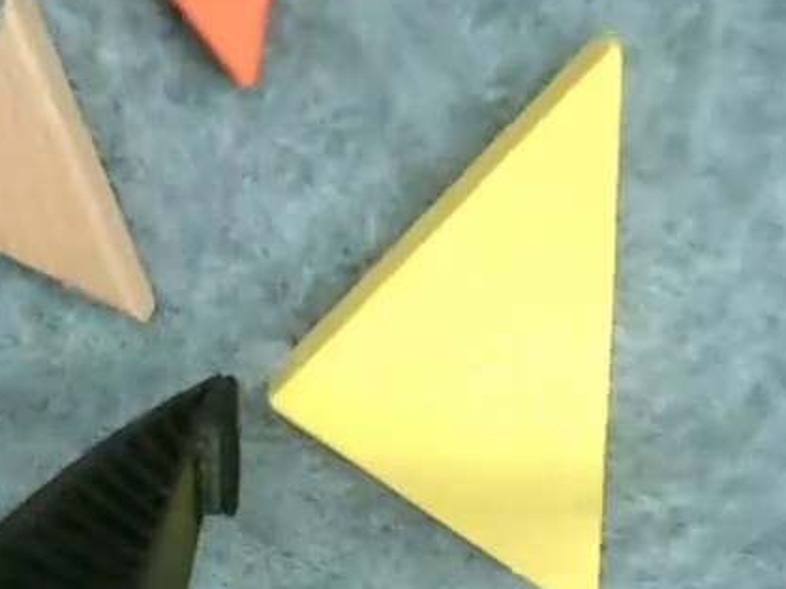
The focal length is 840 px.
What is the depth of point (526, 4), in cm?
10.5
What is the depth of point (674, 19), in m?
0.105
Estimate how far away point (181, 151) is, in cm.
11.7
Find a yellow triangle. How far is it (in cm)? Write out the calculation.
Pixel: (453, 376)
Endpoints: (331, 313), (610, 327)
Size in the image = √((610 - 331)² + (327 - 313)²) = 279 px
Real size ≈ 3.9 cm
Depth = focal length × real size / size in the image = 840 × 3.9 / 279 = 11.7 cm
